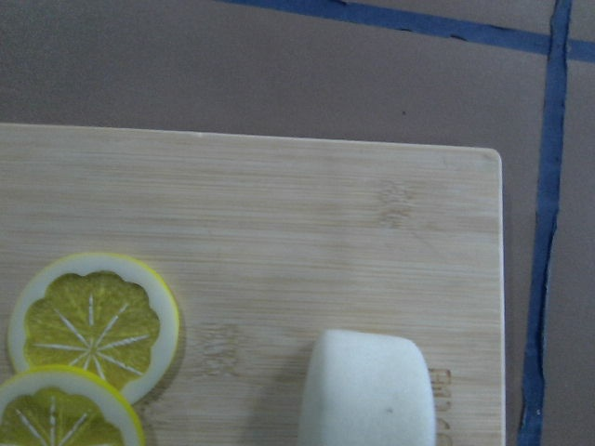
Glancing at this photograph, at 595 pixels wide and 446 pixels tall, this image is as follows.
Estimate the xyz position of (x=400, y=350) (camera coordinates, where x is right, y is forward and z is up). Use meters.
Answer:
(0.033, 0.141, -0.041)

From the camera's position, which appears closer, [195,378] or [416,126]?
[195,378]

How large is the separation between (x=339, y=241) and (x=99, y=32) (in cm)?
13.6

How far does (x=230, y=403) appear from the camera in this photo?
0.158m

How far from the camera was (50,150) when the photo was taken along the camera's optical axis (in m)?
0.167

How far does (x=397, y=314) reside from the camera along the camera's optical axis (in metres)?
0.165

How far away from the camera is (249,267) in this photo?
6.50 inches

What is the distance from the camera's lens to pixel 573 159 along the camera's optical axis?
0.619 feet

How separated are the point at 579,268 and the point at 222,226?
0.150 m

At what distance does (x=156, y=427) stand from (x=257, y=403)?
37 millimetres

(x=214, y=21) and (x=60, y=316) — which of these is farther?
(x=214, y=21)

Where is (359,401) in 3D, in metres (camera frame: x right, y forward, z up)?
(0.018, 0.128, -0.052)

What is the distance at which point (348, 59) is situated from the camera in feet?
0.626

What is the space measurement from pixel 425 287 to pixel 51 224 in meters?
0.144

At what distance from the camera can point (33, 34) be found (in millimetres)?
183

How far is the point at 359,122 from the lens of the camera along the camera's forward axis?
18.7 centimetres

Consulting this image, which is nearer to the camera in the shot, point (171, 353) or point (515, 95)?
point (171, 353)

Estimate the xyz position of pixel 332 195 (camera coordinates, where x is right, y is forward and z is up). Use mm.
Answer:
(14, 170, 12)

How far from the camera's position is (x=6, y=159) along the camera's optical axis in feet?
0.542

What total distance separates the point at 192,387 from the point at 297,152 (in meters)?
0.097

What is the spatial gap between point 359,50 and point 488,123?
0.065 meters
